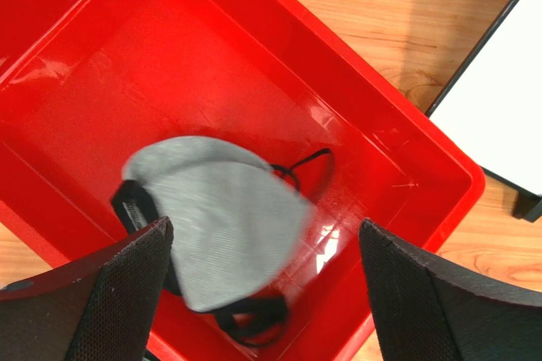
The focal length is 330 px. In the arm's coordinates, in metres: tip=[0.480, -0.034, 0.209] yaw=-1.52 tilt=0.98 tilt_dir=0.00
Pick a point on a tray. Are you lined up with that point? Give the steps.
Tray: pixel (423, 136)
Spot straight below the gripper: (255, 221)
Error right in the picture ≈ 0.146 m
Error up in the picture ≈ 0.076 m
Picture right, in the arm's axes = (cos(yaw), sin(yaw)) = (cos(-1.52), sin(-1.52)) = (0.051, -0.999)
Picture up, in the arm's axes = (-sin(yaw), cos(yaw)) = (0.999, 0.051)
Move = error right × picture right + error up × picture up = 0.146 × (0.051, -0.999) + 0.076 × (0.999, 0.051) = (0.083, -0.142) m
New position = tip + move = (0.480, -0.034) + (0.083, -0.142) = (0.563, -0.176) m
Distance to move = √(0.083² + (-0.142)²) = 0.164 m
Lined up (within 0.02 m)? 0.164 ≥ 0.02, so no
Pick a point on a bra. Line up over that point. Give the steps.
Bra: pixel (219, 218)
Spot straight below the gripper: (255, 221)
Error right in the picture ≈ -0.032 m
Error up in the picture ≈ 0.003 m
Picture right, in the arm's axes = (cos(yaw), sin(yaw)) = (cos(-1.52), sin(-1.52)) = (0.051, -0.999)
Picture up, in the arm's axes = (-sin(yaw), cos(yaw)) = (0.999, 0.051)
Move = error right × picture right + error up × picture up = -0.032 × (0.051, -0.999) + 0.003 × (0.999, 0.051) = (0.001, 0.032) m
New position = tip + move = (0.480, -0.034) + (0.001, 0.032) = (0.481, -0.002) m
Distance to move = √(0.001² + 0.032²) = 0.032 m
Already lined up (within 0.02 m)? 0.032 ≥ 0.02, so no
